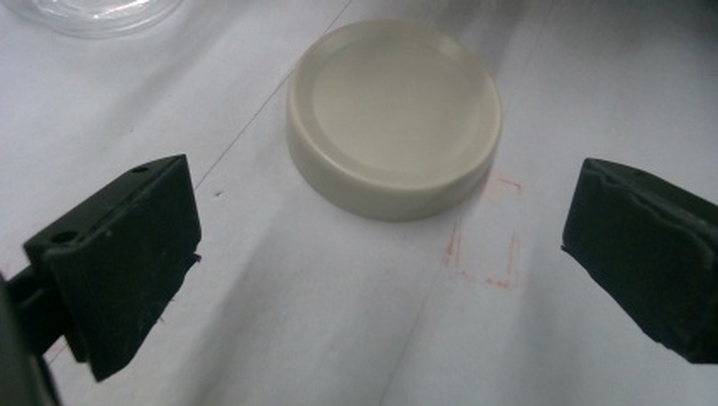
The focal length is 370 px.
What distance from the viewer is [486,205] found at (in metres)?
0.141

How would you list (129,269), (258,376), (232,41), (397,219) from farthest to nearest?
(232,41) → (397,219) → (258,376) → (129,269)

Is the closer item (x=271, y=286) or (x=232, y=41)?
(x=271, y=286)

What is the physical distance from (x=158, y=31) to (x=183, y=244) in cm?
13.1

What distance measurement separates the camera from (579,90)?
0.172m

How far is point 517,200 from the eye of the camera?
0.144 meters

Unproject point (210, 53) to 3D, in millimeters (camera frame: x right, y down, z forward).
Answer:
(-64, -65, 159)

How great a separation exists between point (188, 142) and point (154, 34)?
0.198 ft

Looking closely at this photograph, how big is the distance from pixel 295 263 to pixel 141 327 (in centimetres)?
6.3

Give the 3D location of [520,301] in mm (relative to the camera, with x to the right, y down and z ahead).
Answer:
(57, 35, 127)

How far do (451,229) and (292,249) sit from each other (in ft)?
0.192

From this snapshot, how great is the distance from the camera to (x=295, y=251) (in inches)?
5.00

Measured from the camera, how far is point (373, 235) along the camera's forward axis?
0.433 ft

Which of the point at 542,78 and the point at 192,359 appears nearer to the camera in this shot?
the point at 192,359

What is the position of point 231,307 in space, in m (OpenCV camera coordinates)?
(-0.040, 0.034, 0.117)

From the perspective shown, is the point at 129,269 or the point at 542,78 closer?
the point at 129,269

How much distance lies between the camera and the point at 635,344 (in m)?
0.125

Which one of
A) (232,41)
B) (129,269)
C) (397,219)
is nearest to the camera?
(129,269)

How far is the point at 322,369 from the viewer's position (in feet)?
0.368

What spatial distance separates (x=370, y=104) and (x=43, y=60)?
137mm

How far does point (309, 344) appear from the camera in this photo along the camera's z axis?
11.5 centimetres

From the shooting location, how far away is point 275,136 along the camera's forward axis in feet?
0.479

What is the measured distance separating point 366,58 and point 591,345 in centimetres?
13.0
